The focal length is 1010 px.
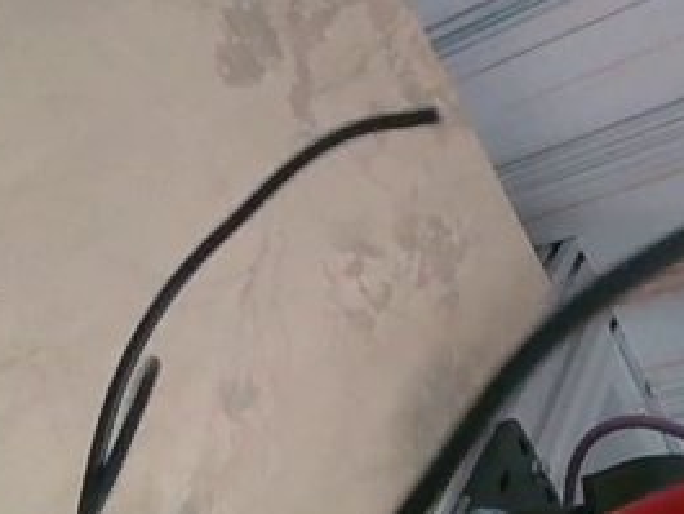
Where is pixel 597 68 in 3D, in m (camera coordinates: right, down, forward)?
(0.177, -0.131, 0.694)

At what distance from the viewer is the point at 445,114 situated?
646 millimetres

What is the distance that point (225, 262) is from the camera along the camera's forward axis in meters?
0.436

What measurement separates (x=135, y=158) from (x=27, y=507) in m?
0.147

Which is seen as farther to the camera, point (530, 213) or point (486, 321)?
point (530, 213)

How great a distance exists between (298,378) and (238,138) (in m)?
0.113

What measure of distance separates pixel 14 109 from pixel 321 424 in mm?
194

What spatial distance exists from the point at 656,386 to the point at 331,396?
1.338ft

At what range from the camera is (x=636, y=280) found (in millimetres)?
741

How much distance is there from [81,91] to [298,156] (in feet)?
0.447

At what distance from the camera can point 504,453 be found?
568 mm

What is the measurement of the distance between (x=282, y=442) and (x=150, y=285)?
92 millimetres

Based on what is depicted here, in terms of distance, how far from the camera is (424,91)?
63.2 centimetres

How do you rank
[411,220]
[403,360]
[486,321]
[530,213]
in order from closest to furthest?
1. [403,360]
2. [411,220]
3. [486,321]
4. [530,213]

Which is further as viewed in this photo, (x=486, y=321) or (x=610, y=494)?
(x=486, y=321)

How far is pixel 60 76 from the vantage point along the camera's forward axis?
0.387 meters

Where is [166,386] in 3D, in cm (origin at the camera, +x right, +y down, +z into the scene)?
(-6.7, 4.9, 38.9)

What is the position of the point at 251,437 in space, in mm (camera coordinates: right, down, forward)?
(-37, 74, 419)

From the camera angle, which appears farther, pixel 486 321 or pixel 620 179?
pixel 620 179

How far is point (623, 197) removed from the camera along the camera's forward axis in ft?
2.397

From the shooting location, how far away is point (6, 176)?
35.3 centimetres

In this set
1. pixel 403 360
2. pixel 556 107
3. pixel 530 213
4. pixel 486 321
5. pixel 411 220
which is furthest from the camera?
pixel 530 213

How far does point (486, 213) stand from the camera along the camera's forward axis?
2.149 ft
